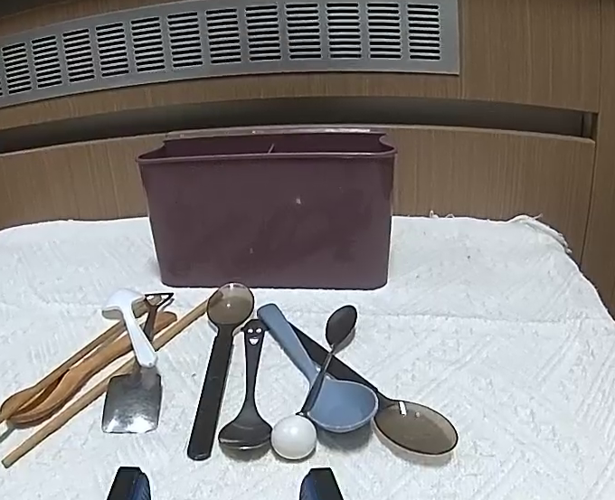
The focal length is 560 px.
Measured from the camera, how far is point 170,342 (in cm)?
35.5

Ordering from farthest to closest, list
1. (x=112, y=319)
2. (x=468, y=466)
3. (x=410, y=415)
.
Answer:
(x=112, y=319), (x=410, y=415), (x=468, y=466)

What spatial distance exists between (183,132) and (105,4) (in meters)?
0.157

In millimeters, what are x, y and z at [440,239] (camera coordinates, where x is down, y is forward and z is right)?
(-12, 505, 123)

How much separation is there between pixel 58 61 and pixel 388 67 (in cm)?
33.0

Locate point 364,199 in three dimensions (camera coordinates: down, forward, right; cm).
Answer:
(-3.6, 39.0, 4.0)

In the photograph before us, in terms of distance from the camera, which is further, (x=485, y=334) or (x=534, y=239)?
(x=534, y=239)

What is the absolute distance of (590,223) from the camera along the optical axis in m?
0.551

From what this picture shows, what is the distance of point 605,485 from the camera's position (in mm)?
228

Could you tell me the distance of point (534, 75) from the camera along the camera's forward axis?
1.644ft

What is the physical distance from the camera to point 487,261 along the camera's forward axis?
458 millimetres

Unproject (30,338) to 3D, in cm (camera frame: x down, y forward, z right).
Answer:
(6.0, 36.3, -19.9)

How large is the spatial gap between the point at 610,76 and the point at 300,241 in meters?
0.376

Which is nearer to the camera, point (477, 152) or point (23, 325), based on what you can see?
point (23, 325)

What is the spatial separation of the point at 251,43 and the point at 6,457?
0.416 meters

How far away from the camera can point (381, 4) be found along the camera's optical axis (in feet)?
1.595

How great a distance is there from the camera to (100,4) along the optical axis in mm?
493

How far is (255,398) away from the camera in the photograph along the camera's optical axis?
0.301 m

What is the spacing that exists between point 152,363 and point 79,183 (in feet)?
1.087

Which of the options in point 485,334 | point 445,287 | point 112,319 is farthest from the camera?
point 445,287

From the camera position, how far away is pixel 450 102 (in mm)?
527

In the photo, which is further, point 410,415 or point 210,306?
point 210,306

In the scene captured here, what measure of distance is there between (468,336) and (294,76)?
298 mm
